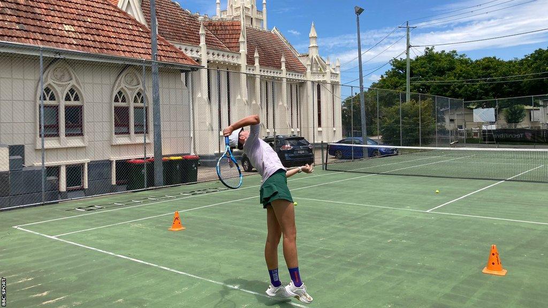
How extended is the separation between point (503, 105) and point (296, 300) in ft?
126

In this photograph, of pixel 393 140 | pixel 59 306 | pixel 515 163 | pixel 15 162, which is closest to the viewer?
pixel 59 306

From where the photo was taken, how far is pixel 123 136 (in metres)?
17.8

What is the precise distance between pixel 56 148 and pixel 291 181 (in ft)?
26.9

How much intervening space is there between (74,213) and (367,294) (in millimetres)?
8696

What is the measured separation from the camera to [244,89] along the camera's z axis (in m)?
31.4

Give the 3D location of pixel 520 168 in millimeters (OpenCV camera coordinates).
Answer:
(11117, 664, 21656)

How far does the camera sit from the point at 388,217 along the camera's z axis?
10633mm

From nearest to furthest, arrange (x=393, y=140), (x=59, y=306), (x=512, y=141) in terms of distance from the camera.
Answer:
(x=59, y=306) → (x=393, y=140) → (x=512, y=141)

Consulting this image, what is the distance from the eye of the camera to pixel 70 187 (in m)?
16.0

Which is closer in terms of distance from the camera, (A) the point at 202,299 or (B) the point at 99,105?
(A) the point at 202,299

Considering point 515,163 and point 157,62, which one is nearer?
point 157,62

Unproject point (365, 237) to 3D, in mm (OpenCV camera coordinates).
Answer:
(1675, 1537, 8812)

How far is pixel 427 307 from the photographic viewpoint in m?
5.39

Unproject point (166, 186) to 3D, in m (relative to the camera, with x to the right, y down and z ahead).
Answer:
(-3.76, 1.15, 16.83)

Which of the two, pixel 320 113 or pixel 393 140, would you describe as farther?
pixel 320 113

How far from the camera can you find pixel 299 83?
40.2m

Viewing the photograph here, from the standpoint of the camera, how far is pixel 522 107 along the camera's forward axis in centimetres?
3803

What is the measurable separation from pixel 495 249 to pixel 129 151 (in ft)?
46.8

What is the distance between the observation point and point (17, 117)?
48.2 feet

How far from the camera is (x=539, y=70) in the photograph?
53062 mm

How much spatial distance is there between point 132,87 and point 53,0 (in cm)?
406

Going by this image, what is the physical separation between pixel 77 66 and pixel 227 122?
15.6 metres
